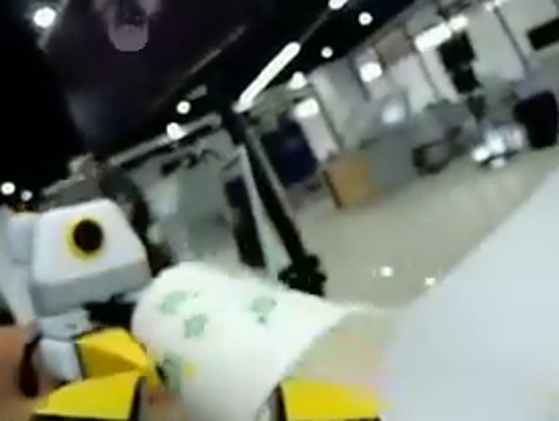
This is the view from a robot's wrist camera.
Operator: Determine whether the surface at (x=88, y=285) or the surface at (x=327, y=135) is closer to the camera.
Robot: the surface at (x=88, y=285)
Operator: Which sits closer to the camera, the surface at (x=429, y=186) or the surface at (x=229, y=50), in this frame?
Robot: the surface at (x=229, y=50)
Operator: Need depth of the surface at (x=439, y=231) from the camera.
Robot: approx. 3.63m
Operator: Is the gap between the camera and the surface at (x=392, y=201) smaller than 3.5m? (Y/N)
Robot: N
